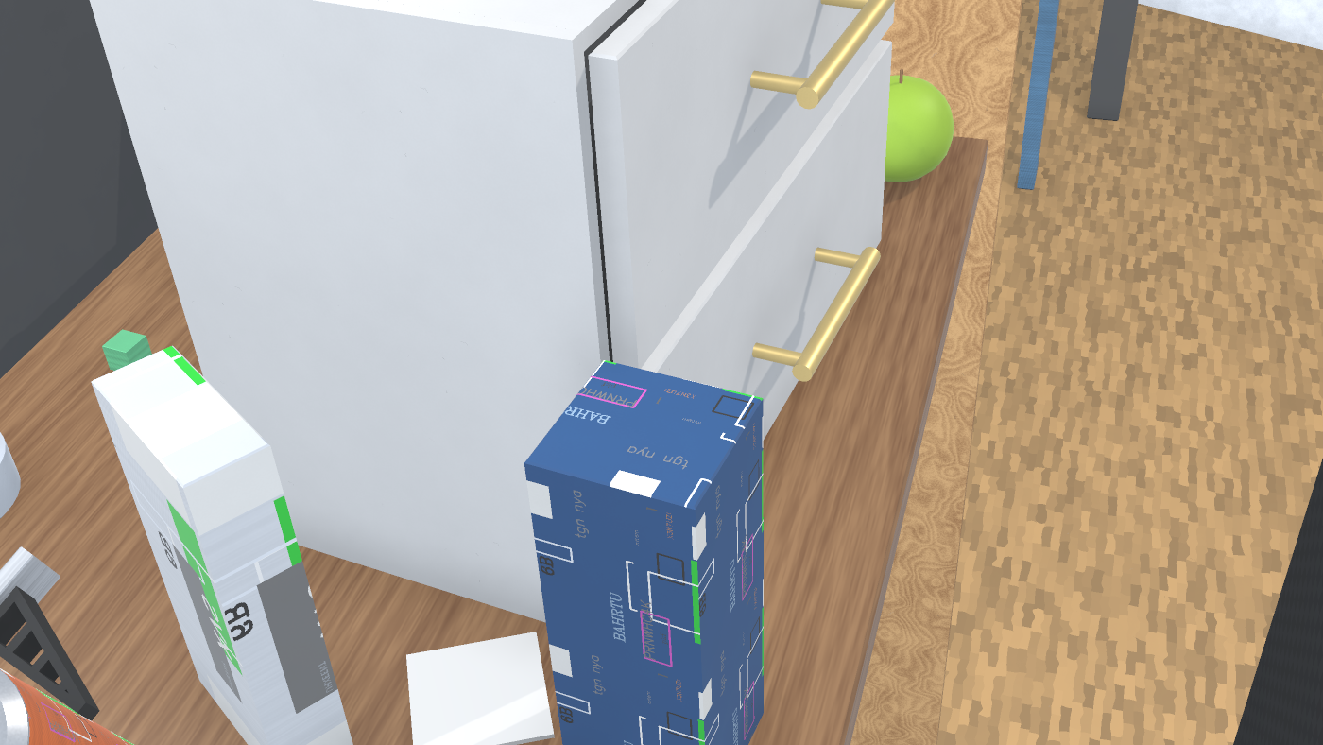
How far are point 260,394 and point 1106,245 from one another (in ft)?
6.929

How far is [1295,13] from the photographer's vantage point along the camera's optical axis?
3135mm

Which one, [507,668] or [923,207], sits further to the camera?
[923,207]

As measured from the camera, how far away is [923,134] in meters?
1.011

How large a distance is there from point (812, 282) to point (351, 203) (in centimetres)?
31.8

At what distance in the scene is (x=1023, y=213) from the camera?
266.6 centimetres

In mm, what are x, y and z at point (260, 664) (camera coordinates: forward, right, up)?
(608, -169, -123)

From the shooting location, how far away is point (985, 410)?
7.291ft

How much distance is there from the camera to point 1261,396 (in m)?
2.220

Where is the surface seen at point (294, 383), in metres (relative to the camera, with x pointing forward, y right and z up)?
(0.703, -0.179, -0.005)

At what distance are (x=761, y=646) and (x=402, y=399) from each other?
201mm

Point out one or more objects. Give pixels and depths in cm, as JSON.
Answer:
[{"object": "box", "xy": [224, 550], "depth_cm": 56.8}, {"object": "cube", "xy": [126, 349], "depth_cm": 90.3}]

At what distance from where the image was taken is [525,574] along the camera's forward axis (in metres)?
0.715

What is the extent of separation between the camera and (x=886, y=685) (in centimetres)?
158.5

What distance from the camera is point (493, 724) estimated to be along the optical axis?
0.679 m

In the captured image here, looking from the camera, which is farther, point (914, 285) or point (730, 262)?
point (914, 285)

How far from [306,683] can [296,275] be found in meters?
0.182

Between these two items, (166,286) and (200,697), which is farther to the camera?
(166,286)
